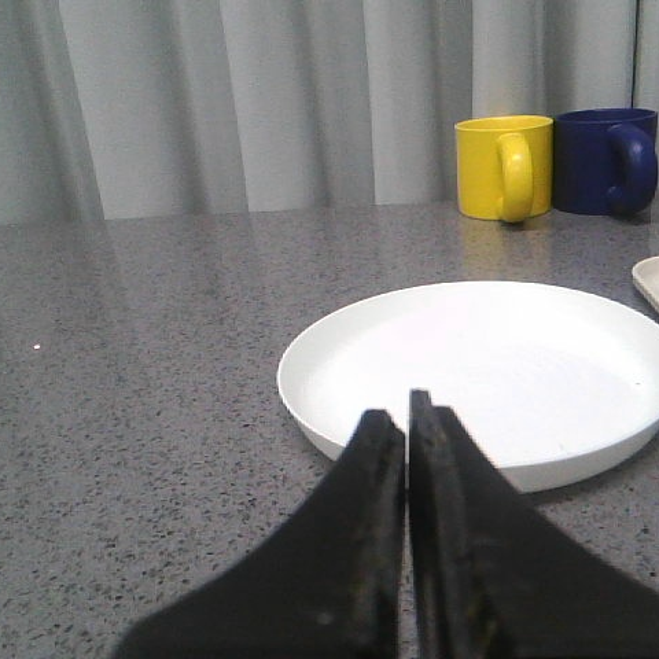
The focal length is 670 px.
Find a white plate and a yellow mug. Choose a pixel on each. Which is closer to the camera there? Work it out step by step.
White plate: pixel (559, 378), depth ≈ 32.4 cm
Yellow mug: pixel (504, 158), depth ≈ 55.9 cm
Depths: 32.4 < 55.9
Closer to the camera: white plate
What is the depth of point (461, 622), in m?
0.071
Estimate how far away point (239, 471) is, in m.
0.276
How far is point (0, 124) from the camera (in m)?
0.691
